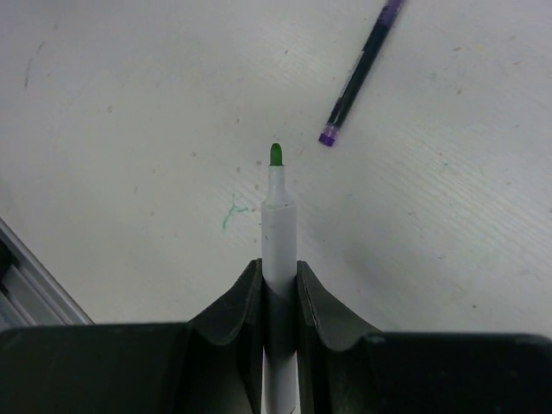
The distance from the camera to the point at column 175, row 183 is 24.7 cm.
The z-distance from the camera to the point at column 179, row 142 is 24.5 cm.
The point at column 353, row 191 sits 20.8 cm from the camera.
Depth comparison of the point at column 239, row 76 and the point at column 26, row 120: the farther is the point at column 26, row 120.
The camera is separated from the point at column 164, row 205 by 25.1 cm.
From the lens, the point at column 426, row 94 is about 19.5 cm away.
